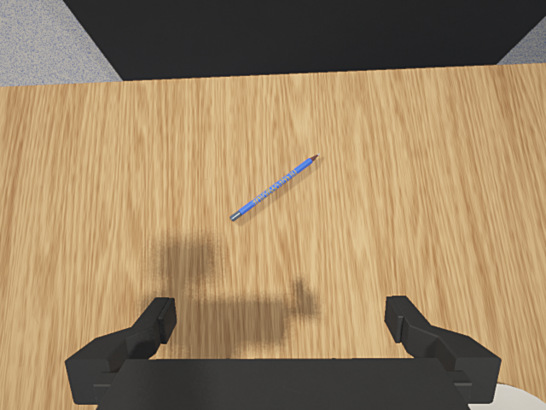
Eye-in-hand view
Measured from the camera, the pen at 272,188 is 404 mm away.
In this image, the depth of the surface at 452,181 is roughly 414 mm.
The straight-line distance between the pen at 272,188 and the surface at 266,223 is 43 mm.
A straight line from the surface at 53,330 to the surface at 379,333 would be 370 mm long.
